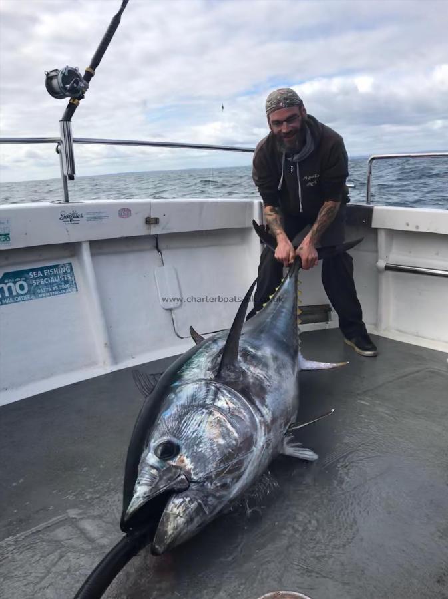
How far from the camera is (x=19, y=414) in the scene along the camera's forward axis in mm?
2395

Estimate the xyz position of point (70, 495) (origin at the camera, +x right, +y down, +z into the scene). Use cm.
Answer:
(-58, 74, 176)

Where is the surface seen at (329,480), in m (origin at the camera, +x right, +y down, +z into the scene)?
(0.40, 0.69, 1.76)

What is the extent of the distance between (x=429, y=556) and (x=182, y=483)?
788mm

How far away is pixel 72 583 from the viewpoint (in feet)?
4.49

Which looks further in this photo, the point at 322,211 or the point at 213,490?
the point at 322,211

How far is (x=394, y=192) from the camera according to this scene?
956cm

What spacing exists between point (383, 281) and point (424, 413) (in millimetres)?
1317

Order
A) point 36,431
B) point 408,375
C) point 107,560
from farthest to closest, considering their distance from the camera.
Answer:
1. point 408,375
2. point 36,431
3. point 107,560

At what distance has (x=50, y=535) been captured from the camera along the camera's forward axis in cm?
156

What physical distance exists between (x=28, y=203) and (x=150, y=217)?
76cm

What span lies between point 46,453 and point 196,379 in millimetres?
916

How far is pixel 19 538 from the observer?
5.12 feet

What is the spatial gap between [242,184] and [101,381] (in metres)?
5.80

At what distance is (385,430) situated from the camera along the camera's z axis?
2084 millimetres

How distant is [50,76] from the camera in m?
2.70

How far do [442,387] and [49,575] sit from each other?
2031mm

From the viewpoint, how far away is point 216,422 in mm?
1424

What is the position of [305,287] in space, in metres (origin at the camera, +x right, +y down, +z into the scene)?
(0.63, -0.09, 3.58)

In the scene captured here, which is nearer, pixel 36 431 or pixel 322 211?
pixel 36 431

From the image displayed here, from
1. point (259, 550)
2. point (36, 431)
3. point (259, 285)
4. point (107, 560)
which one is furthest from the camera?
point (259, 285)

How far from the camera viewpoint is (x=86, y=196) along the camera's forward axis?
30.4 feet

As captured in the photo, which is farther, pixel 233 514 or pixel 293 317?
pixel 293 317
